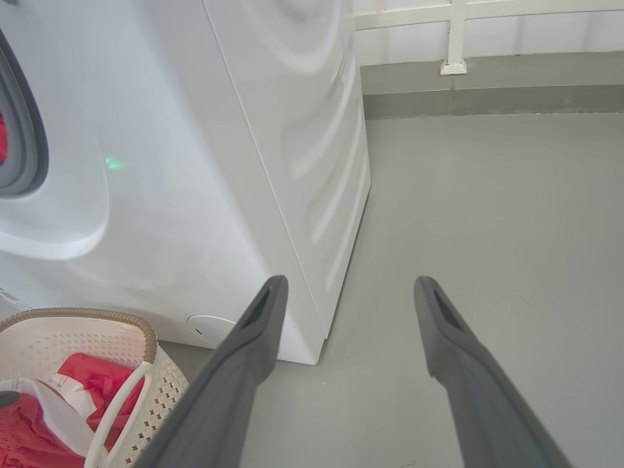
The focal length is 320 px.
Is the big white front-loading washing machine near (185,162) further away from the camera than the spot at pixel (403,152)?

Nope

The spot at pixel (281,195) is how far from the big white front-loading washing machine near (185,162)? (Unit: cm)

9.3 cm

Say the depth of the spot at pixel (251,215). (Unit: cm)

23.8 cm

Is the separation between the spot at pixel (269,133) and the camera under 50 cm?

Yep

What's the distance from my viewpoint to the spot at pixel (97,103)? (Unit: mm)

188 mm

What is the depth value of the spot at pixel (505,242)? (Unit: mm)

475 mm

